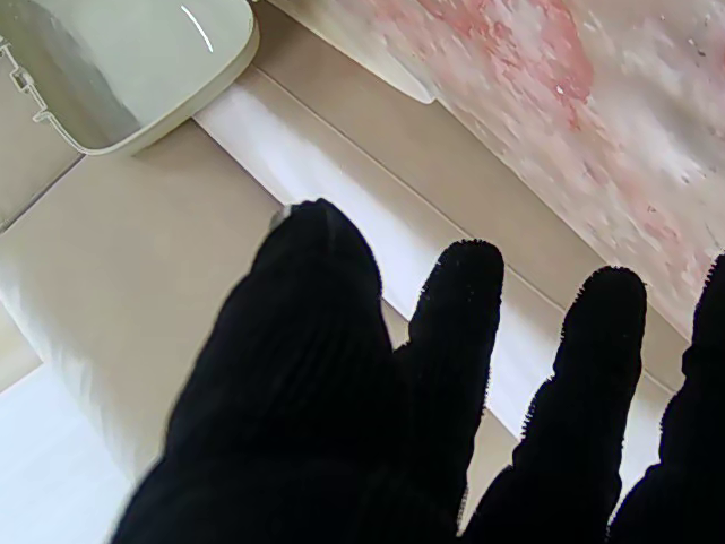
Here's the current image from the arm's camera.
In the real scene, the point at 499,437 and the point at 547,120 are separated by 23 centimeters, point to point.
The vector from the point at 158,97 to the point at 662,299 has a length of 47 centimeters.
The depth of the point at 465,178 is 50 centimeters.
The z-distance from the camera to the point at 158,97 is 60 centimeters.
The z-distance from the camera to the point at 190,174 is 58 centimeters.
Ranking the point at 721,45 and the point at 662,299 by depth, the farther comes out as the point at 662,299.
